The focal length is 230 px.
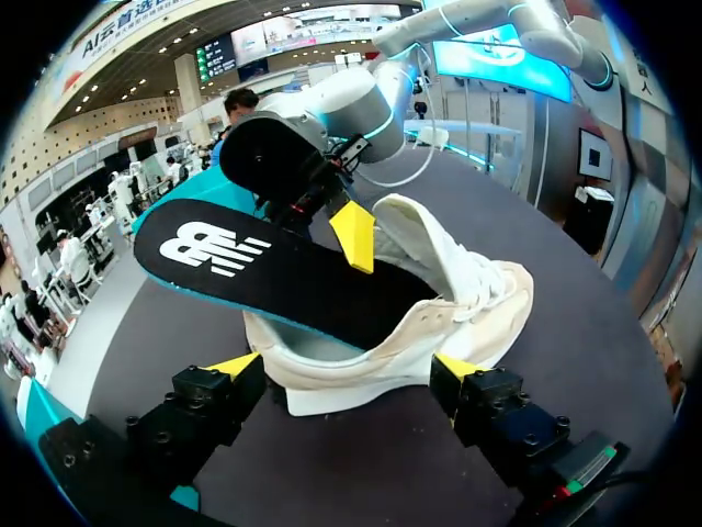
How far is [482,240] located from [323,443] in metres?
0.37

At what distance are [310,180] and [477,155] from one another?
412.5cm

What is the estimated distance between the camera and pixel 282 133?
15.5cm

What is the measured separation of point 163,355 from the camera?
9.59 inches

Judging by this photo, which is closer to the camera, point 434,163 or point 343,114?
point 343,114

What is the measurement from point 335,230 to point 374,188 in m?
0.47

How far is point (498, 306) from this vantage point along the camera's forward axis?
166mm

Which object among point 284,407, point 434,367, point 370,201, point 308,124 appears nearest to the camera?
point 434,367

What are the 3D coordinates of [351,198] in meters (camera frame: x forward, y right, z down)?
(0.147, 0.002, -0.046)

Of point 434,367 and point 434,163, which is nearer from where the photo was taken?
point 434,367

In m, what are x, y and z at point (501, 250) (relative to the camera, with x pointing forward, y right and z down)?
(0.316, 0.248, -0.029)

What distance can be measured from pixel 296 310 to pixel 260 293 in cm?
2.0

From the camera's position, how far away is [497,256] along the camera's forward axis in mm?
310

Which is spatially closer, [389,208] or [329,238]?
[389,208]

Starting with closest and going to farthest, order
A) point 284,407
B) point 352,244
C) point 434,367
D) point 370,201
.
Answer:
point 434,367, point 352,244, point 284,407, point 370,201

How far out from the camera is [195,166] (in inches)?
190.58

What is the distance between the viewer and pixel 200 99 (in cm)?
447.0

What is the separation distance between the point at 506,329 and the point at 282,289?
0.602ft

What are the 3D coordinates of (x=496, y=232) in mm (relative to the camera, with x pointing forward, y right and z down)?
(358, 269, -67)

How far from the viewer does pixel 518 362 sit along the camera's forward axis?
0.18 meters

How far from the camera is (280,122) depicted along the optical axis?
14.9cm

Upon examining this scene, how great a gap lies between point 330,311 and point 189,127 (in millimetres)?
8164

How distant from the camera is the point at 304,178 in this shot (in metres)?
0.18
